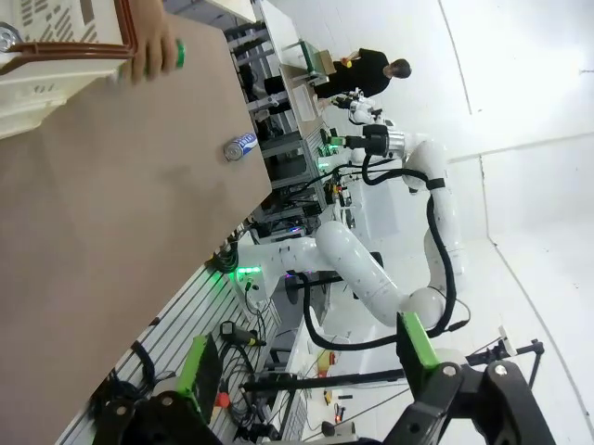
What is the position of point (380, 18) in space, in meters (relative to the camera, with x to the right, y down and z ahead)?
(1.074, -2.531, 3.372)

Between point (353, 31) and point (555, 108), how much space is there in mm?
2823

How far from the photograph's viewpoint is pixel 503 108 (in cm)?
344.7

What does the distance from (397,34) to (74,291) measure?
4173mm

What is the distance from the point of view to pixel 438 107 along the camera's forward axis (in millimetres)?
3673

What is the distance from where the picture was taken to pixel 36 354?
1.003ft

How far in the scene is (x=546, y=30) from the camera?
109.33 inches

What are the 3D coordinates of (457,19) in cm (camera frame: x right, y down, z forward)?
(199.9, -252.9, 314.7)

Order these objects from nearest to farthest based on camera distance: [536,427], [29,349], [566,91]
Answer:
[536,427] → [29,349] → [566,91]

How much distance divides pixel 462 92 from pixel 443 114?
1.279 ft

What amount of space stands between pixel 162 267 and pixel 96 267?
174 millimetres

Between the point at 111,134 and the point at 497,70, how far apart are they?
434.0cm

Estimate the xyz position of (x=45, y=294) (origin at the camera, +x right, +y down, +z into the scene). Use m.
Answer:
(-0.317, 0.084, 0.349)

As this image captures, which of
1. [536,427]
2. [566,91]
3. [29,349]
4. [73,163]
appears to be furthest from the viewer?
[566,91]

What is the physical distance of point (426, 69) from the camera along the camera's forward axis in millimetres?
3515

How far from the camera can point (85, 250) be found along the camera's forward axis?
0.443 meters

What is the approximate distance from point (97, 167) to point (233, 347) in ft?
2.140

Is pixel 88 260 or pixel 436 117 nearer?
pixel 88 260

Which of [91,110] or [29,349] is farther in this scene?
[91,110]

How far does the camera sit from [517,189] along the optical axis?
3761mm

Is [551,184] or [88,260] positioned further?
[551,184]

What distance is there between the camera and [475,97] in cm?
349.4

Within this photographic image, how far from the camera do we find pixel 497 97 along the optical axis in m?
3.415
